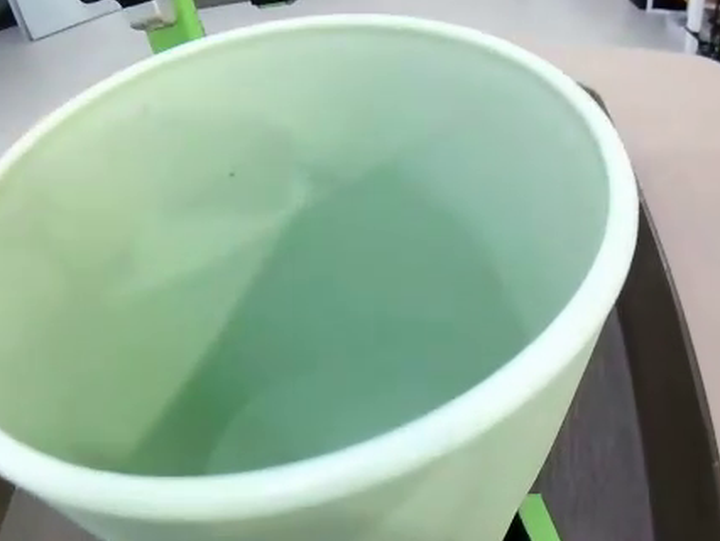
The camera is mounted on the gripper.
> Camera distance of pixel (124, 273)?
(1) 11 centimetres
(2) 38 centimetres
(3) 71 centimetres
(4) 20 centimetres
(1) 11 centimetres
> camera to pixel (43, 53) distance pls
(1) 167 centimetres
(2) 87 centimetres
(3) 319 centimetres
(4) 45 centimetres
(3) 319 centimetres
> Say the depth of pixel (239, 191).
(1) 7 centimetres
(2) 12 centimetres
(2) 12 centimetres
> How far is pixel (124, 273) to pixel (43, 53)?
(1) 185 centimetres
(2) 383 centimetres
(2) 383 centimetres
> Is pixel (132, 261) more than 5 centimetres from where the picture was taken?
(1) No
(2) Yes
(2) Yes
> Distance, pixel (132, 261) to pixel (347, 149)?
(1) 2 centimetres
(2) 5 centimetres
(2) 5 centimetres
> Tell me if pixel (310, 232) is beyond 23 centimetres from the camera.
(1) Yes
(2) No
(2) No
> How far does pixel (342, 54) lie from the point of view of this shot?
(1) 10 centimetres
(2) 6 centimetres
(1) 10 centimetres
